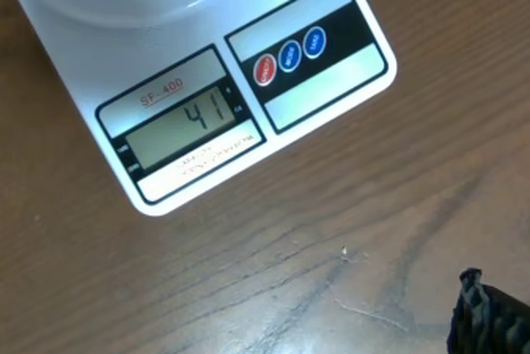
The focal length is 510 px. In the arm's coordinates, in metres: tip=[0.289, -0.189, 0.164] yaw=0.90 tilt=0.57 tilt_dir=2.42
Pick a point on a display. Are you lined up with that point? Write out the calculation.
Display: at (203, 114)
Going straight down, the gripper lands at: (200, 234)
Gap right in the picture: about 0.001 m
Gap up in the picture: about 0.060 m
Picture right, in the arm's axes = (cos(yaw), sin(yaw)) = (cos(0.90), sin(0.90)) = (0.622, 0.783)
Picture up, in the arm's axes = (-sin(yaw), cos(yaw)) = (-0.783, 0.622)
Move = gap right * picture right + gap up * picture up = 0.001 * (0.622, 0.783) + 0.060 * (-0.783, 0.622) = (-0.046, 0.038) m
Goal = tip + move = (0.289, -0.189) + (-0.046, 0.038) = (0.243, -0.151) m
Length of the move = sqrt((-0.046)^2 + 0.038^2) = 0.060 m
Lined up (within 0.02 m)? 0.060 >= 0.02, so no
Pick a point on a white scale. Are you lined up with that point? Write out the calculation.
White scale: at (217, 52)
Going straight down, the gripper lands at: (200, 234)
Gap right in the picture: about 0.007 m
Gap up in the picture: about 0.090 m
Picture right, in the arm's axes = (cos(yaw), sin(yaw)) = (cos(0.90), sin(0.90)) = (0.622, 0.783)
Picture up, in the arm's axes = (-sin(yaw), cos(yaw)) = (-0.783, 0.622)
Move = gap right * picture right + gap up * picture up = 0.007 * (0.622, 0.783) + 0.090 * (-0.783, 0.622) = (-0.066, 0.061) m
Goal = tip + move = (0.289, -0.189) + (-0.066, 0.061) = (0.223, -0.128) m
Length of the move = sqrt((-0.066)^2 + 0.061^2) = 0.090 m
Lined up (within 0.02 m)? 0.090 >= 0.02, so no
